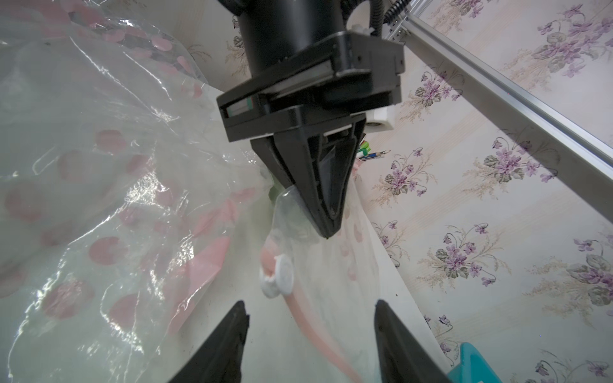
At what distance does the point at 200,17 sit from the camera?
1.445ft

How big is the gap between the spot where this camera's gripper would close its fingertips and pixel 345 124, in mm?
97

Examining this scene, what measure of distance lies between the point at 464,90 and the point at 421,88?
97 millimetres

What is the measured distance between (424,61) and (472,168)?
0.29 metres

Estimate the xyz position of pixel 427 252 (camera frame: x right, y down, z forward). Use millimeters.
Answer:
(284, 138, 513)

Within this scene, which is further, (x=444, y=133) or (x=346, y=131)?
(x=444, y=133)

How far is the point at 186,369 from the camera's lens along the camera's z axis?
0.201 feet

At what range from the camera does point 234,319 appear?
0.08m

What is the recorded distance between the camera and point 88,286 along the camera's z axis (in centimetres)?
16.6

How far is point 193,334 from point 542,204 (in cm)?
58.7

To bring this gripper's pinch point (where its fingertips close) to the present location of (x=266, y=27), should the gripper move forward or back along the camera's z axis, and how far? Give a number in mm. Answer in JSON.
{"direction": "forward", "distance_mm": 20}

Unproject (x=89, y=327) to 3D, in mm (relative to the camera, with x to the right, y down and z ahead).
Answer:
(-158, 92, 154)

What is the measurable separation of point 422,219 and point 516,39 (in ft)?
1.32

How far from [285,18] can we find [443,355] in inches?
22.98

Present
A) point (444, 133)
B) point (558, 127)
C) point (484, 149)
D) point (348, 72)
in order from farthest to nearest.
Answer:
point (444, 133)
point (484, 149)
point (558, 127)
point (348, 72)

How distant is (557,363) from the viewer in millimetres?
367

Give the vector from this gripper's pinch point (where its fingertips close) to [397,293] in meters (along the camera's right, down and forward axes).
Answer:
(0.188, 0.155, 0.364)

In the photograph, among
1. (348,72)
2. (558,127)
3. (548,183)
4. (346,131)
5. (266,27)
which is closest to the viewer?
(348,72)

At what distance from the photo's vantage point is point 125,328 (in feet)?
0.54

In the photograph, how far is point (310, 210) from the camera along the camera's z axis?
0.481ft

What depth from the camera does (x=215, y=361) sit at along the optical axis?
2.56 inches

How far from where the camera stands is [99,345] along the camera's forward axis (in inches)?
6.01

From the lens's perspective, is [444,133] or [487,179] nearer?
[487,179]

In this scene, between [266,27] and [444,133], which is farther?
[444,133]

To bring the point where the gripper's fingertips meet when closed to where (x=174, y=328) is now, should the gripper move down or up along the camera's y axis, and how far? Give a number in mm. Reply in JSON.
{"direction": "down", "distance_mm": 60}

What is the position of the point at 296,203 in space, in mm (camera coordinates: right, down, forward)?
(-8, 8, 146)

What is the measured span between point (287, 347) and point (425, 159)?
0.50 metres
